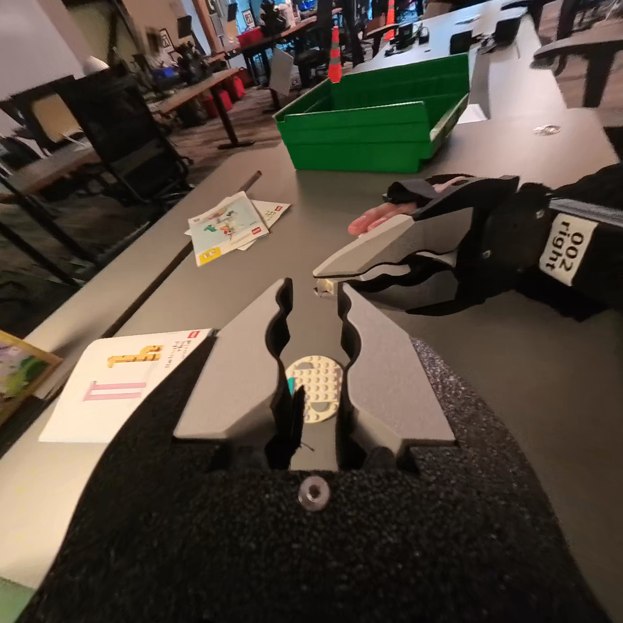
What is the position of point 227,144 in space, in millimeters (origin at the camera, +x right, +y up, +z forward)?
(-1088, 2162, 3391)

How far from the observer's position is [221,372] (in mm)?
80

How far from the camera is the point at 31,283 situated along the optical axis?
2277mm

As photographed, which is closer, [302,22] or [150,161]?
[150,161]

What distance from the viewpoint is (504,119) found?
1.568 feet

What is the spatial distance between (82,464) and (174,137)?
575.6 cm

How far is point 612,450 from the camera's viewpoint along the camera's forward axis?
0.17m

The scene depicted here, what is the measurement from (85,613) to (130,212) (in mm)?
3533

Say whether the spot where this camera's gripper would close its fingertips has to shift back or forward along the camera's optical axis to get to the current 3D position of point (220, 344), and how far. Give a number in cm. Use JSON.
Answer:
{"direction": "back", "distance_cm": 6.1}

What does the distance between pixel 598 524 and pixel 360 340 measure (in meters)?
0.19

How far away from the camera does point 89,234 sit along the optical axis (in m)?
2.68

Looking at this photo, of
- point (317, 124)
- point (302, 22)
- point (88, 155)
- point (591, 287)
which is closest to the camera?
point (591, 287)

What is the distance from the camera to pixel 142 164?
1768 millimetres

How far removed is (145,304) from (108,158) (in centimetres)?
182.3

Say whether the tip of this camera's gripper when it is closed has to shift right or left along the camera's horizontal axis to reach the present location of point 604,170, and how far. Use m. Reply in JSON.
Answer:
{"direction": "right", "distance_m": 0.261}

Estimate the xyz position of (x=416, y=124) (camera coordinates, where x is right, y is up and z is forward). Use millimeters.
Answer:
(151, 268, 375)

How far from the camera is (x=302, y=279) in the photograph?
1.114 feet

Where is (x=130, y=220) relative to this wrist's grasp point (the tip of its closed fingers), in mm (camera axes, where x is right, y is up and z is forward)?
(-1823, 904, 2486)

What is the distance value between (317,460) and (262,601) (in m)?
0.18

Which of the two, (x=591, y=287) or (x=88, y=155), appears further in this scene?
(x=88, y=155)

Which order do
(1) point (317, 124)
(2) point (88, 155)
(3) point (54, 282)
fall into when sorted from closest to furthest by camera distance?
(1) point (317, 124) < (2) point (88, 155) < (3) point (54, 282)

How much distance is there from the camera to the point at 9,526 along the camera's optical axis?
23.0 centimetres

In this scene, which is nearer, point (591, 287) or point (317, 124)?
point (591, 287)

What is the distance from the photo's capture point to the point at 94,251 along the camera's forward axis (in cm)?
236.9

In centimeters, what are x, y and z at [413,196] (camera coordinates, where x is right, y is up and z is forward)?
(6.5, 7.3, 16.7)

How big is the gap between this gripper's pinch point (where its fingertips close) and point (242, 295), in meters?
0.22

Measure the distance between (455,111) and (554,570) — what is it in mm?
581
